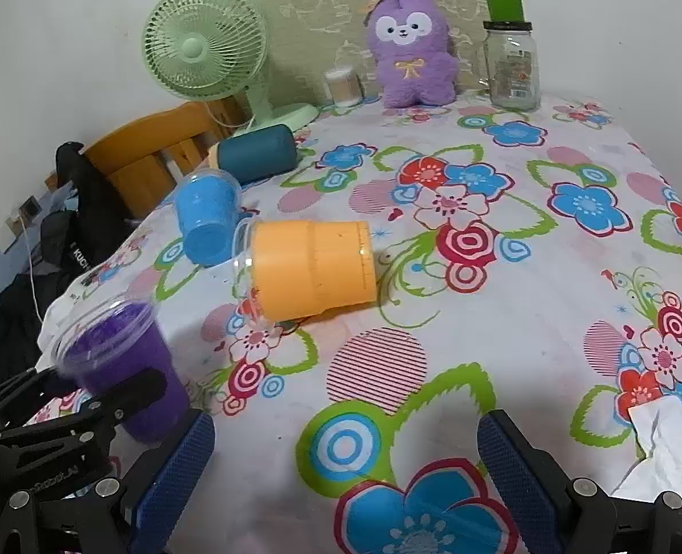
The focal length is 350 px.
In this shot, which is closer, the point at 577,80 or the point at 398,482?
the point at 398,482

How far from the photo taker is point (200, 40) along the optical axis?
1.350ft

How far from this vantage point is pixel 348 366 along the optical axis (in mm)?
205

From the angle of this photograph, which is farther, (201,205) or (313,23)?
(313,23)

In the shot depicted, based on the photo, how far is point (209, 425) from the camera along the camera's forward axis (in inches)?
4.14

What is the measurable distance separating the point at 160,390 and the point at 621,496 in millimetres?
247

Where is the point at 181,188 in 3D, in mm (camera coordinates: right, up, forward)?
(-162, 94, 327)

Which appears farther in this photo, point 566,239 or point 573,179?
point 573,179

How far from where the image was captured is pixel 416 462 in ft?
0.497

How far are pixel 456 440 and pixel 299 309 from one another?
0.119 meters

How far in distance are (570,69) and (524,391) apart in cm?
62.1

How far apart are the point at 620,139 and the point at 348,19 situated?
19.54 inches

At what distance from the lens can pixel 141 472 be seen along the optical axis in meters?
0.069

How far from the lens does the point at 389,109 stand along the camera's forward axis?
0.540 meters

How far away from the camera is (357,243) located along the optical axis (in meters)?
0.205

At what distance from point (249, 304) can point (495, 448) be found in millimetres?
219

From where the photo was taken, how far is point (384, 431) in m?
0.169

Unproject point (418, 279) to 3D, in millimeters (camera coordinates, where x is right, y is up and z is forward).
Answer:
(54, -1, 241)

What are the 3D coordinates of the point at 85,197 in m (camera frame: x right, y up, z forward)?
(-0.741, 0.254, 0.811)

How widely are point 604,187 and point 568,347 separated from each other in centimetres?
20.5

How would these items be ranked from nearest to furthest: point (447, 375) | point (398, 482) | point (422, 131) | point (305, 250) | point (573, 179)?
point (398, 482) → point (447, 375) → point (305, 250) → point (573, 179) → point (422, 131)

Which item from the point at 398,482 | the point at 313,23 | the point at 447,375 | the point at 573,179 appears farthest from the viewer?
the point at 313,23

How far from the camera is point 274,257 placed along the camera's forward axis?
0.655ft
